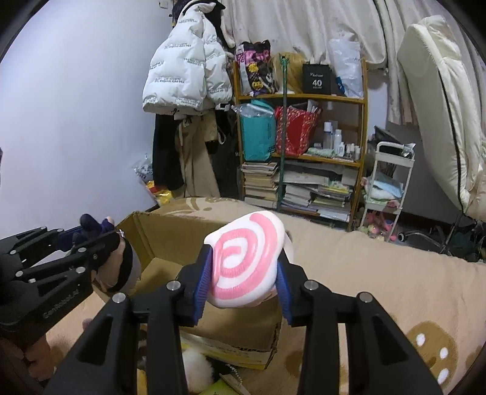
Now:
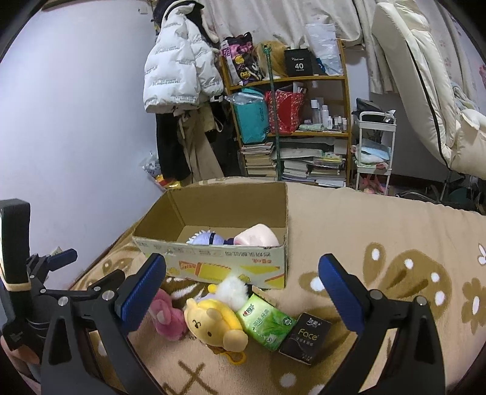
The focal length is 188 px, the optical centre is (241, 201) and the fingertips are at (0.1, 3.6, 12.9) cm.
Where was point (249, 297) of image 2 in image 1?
[215, 382]
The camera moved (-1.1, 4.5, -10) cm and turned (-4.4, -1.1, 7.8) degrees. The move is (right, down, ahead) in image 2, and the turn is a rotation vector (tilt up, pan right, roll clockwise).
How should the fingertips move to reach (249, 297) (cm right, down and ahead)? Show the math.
Same point in image 1: (215, 382)
Lens distortion: too large to triangulate
Depth ~ 24.1 cm
Right of the camera ~ 1.1 cm
Down from the camera ~ 13.5 cm
From the fingertips = (right, down, depth) - fingertips = (1.1, 13.5, 24.1) - (0.1, 3.6, 12.9) = (1.0, 9.9, 11.2) cm
Would closing now pinch that exact spot? no
